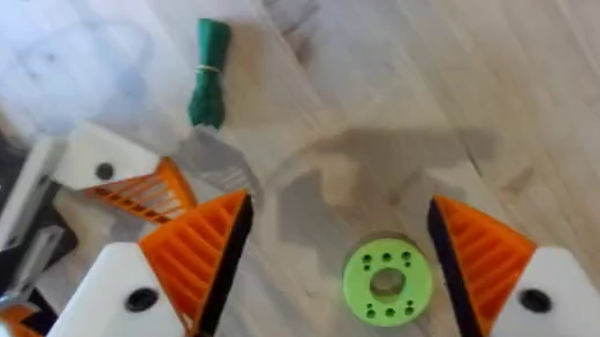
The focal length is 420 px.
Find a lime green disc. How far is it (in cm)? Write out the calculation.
Location: (386, 269)
Endpoints: (343, 282), (431, 282)
Apparent size = 431 - 343 = 88 px
Real size: about 8.6 cm
Distance = focal length * real size / apparent size = 420 * 8.6 / 88 = 41.0 cm
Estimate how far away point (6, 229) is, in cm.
23.6
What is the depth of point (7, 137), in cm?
43.0
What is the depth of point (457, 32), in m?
0.402
